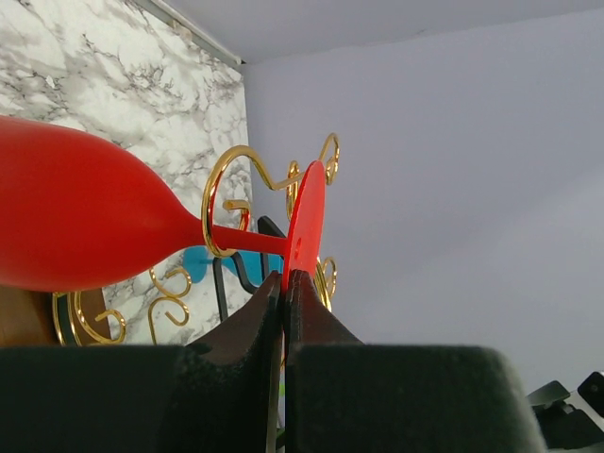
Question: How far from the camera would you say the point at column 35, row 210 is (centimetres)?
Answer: Approx. 10.4 centimetres

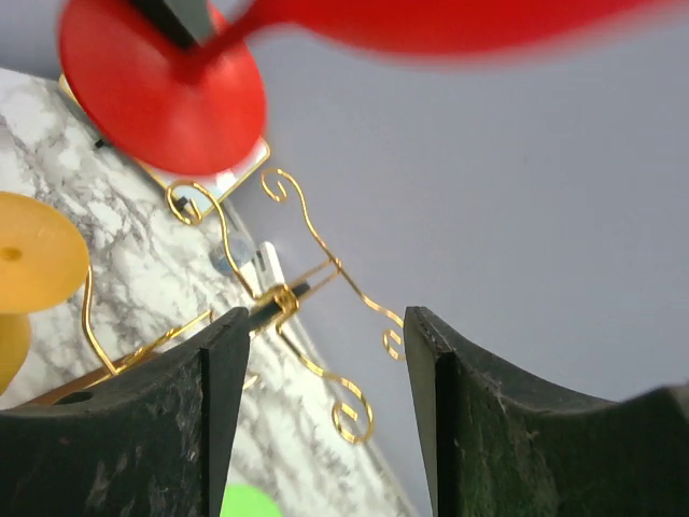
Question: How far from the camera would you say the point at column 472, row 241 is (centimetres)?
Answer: Approx. 68.1 centimetres

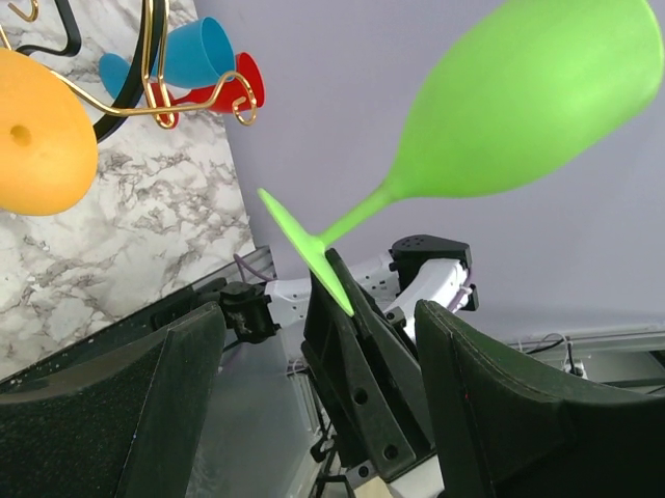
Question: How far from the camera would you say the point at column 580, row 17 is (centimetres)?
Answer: Approx. 16.1 centimetres

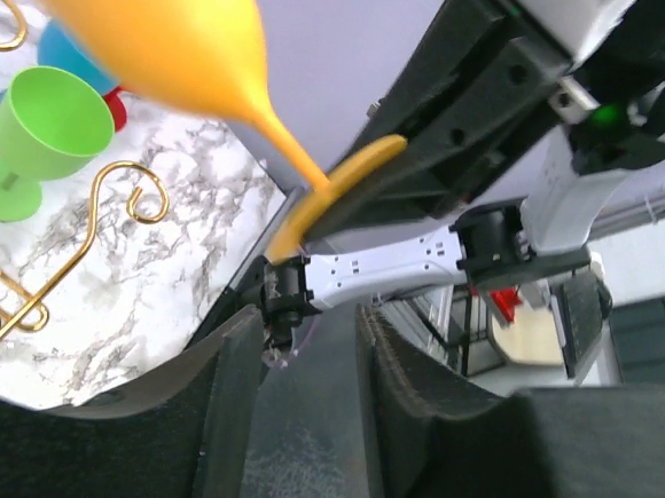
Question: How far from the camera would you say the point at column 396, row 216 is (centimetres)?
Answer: Approx. 23.3 centimetres

